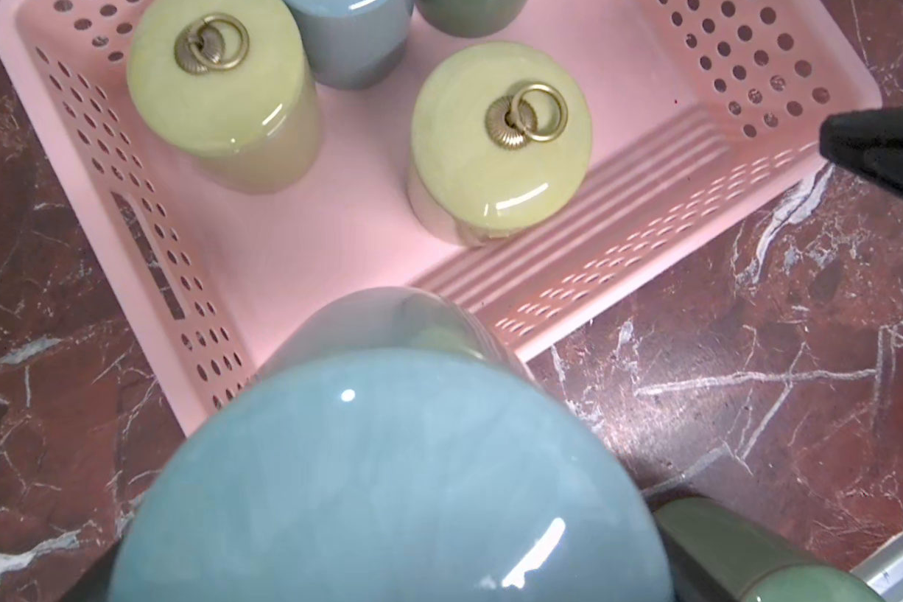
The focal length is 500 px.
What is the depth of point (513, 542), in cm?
6.2
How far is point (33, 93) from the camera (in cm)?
22.3
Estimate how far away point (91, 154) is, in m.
0.233
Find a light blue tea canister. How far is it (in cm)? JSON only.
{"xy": [394, 518], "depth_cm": 6.1}
